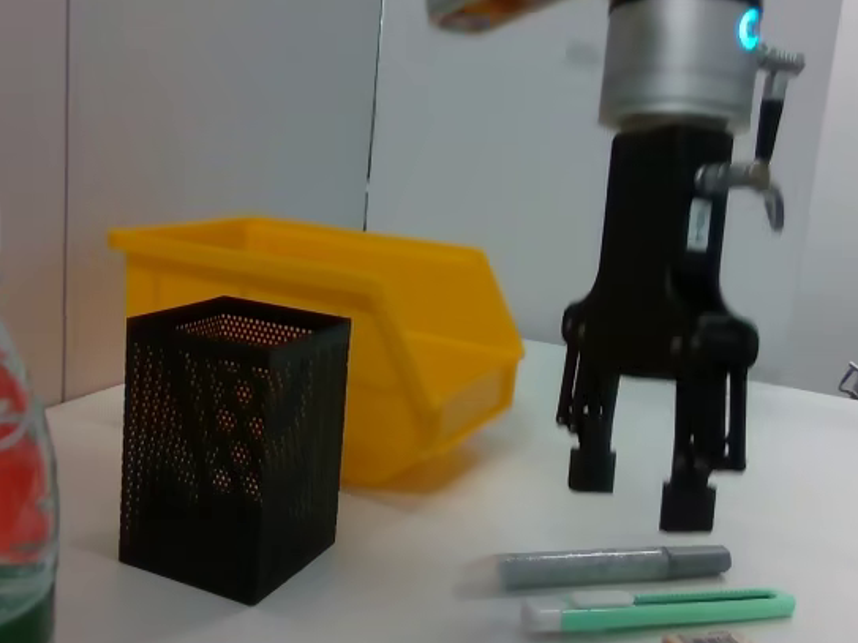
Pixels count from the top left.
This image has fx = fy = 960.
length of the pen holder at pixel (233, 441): 0.135 m
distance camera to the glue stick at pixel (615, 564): 0.436 m
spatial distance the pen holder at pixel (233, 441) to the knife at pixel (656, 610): 0.187 m
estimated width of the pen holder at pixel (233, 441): 0.095 m
